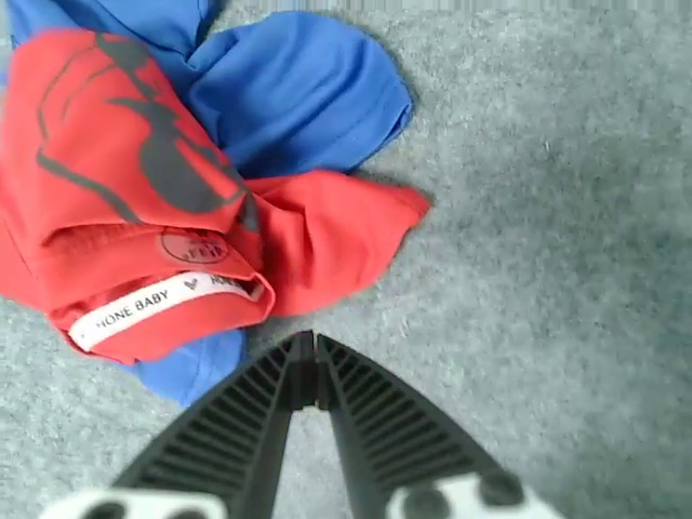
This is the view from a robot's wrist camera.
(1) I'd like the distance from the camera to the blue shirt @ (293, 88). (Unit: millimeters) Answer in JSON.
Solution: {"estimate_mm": 252}
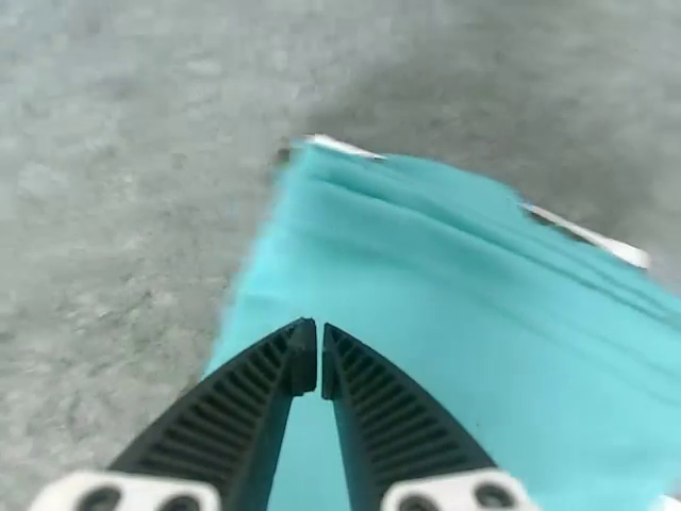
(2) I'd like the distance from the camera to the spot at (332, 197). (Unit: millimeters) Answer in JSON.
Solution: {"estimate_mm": 200}
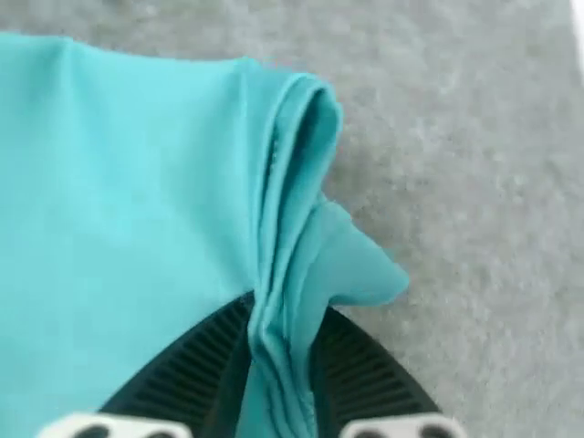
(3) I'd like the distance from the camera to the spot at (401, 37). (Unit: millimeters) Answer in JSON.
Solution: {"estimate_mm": 164}
